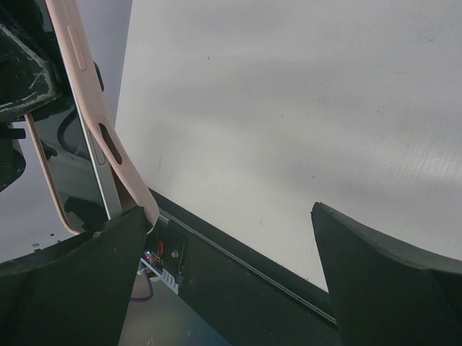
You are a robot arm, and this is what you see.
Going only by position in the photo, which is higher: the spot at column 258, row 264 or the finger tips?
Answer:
The finger tips.
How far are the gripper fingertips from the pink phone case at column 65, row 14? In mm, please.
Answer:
110 mm.
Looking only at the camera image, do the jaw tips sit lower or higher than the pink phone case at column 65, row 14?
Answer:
Lower.
